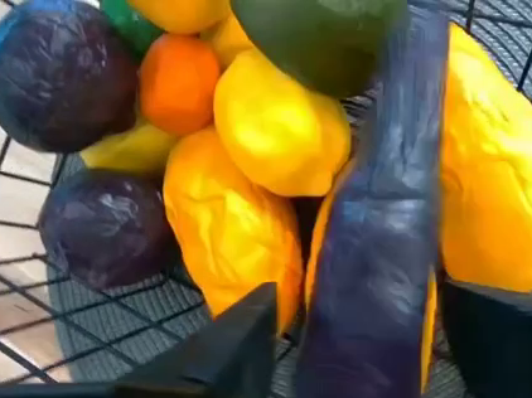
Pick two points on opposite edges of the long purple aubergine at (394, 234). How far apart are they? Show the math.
Real size ≈ 2.8 cm
Opposite edges: (326, 228), (437, 239)
Apparent size = sqrt((437 - 326)^2 + (239 - 228)^2) = 112 px
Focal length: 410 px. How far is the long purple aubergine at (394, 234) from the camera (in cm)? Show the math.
Depth = focal length * real size / apparent size = 410 * 2.8 / 112 = 10.2 cm
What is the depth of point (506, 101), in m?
0.15
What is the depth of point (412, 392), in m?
0.10
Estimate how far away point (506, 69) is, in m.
0.20
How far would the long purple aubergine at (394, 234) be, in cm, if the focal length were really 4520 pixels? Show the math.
Depth = focal length * real size / apparent size = 4520 * 2.8 / 112 = 113.0 cm
